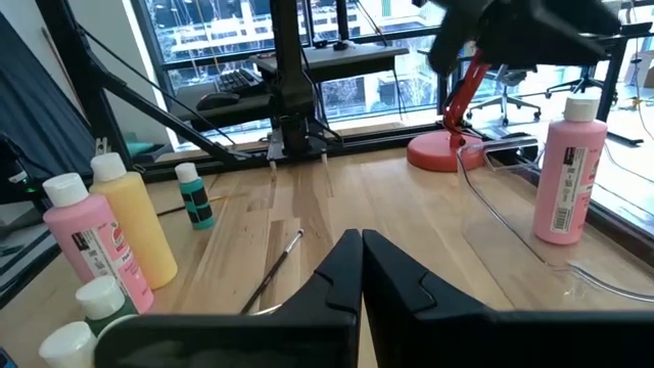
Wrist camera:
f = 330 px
**What's the distance to the white cap at (66, 192) from the camera position?**
29.2 cm

**What's the left-right separation from the fingertips to the yellow bottle at (119, 184)?**
left by 23.4 cm

**What is the remaining forward travel for the fingers to reach the yellow bottle at (119, 184)?**
22.3 cm

**How far in front of the end effector tip, along its axis, is the pink paint bottle at (80, 220)?**
16.8 cm

